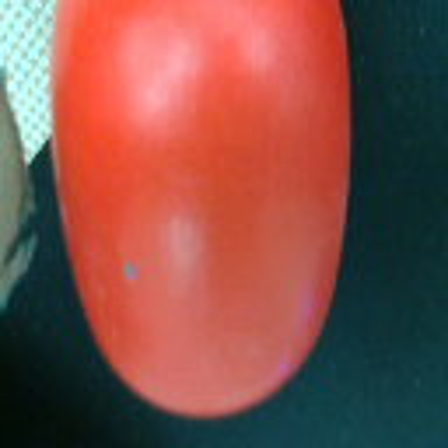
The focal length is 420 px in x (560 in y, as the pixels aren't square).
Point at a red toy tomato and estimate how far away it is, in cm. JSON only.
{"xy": [204, 152], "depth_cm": 5.7}
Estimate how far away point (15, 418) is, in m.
0.138
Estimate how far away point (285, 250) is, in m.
0.066
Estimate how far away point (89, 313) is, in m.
0.071
